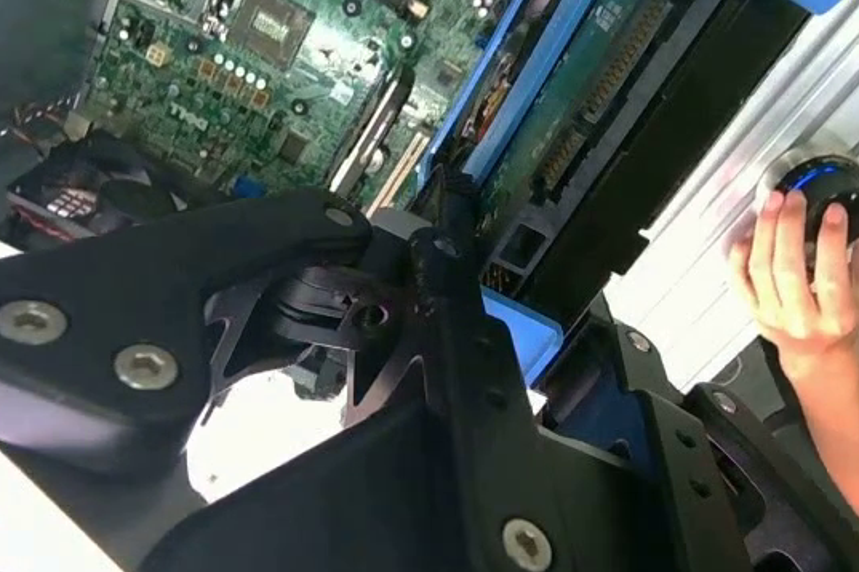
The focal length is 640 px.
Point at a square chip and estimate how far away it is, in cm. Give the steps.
Position in the image: (271, 26)
Opposite edges: (238, 11), (301, 42)
Size in pixels = √((301 − 238)² + (42 − 11)²) = 70 px
Real size ≈ 4.2 cm
Distance = focal length × real size ÷ size in pixels = 640 × 4.2 ÷ 70 = 38.4 cm
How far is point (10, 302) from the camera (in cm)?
6.6
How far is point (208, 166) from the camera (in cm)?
44.2
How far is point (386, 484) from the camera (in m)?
0.072
